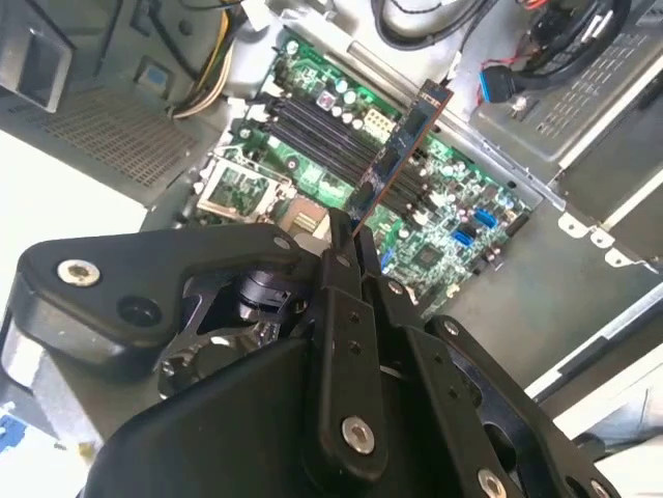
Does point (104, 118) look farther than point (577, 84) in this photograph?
Yes

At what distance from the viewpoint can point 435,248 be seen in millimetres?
368

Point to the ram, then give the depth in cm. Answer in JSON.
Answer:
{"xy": [398, 145], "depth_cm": 14.7}

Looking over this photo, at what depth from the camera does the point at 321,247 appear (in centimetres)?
13.3

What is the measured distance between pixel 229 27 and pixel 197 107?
6.0cm

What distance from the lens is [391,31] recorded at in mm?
295

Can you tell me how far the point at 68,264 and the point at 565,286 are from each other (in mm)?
304

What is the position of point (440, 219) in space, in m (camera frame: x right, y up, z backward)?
(0.095, 0.025, -0.355)

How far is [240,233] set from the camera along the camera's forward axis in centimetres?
10.7

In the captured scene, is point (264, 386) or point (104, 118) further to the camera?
point (104, 118)

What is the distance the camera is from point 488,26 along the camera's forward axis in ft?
0.96

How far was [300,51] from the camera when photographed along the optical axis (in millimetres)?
291

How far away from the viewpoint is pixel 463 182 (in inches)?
13.30

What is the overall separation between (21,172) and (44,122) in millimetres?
31

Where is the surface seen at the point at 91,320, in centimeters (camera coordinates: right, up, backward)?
(-3.7, -1.1, -6.3)

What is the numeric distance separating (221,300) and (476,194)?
11.35 inches

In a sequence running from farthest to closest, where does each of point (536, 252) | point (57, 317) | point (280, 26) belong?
point (536, 252), point (280, 26), point (57, 317)

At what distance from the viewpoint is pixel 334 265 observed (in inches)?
4.76
